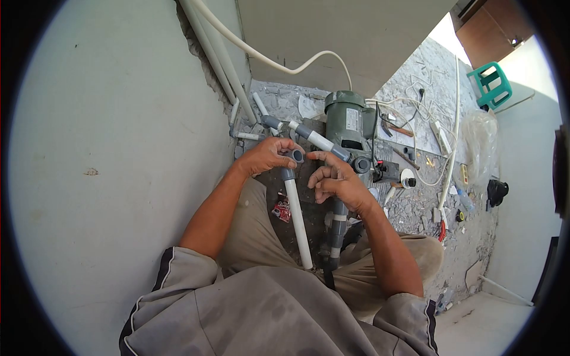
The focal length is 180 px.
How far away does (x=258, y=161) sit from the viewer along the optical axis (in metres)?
0.398

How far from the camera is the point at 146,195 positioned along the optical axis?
24.3cm

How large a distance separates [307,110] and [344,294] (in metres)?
0.731

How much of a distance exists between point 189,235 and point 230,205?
0.112 meters

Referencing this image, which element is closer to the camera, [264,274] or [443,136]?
[264,274]

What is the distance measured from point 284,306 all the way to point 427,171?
1001 millimetres

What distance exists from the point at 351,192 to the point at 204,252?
0.312 m

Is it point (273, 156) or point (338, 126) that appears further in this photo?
point (338, 126)

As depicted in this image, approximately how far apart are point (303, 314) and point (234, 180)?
0.975ft

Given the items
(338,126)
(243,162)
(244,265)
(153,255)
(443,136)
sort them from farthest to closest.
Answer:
1. (443,136)
2. (338,126)
3. (244,265)
4. (243,162)
5. (153,255)

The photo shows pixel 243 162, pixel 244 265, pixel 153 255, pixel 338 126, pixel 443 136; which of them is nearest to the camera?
pixel 153 255

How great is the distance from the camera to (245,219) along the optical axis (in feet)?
1.652

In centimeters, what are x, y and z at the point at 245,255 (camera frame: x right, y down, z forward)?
(-11.7, 23.3, 45.8)

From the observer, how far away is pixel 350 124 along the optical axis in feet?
1.817

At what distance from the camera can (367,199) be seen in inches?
13.00

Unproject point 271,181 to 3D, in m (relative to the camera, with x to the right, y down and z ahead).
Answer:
(-0.073, 0.044, 0.791)

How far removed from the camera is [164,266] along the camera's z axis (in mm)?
241

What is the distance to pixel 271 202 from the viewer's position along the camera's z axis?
764 mm

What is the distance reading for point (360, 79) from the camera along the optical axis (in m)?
0.712

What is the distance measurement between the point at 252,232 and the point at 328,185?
0.895 feet

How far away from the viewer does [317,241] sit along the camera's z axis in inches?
29.32

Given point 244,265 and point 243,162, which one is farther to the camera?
point 244,265

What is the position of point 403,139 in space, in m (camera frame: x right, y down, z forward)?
(0.604, -0.172, 0.810)
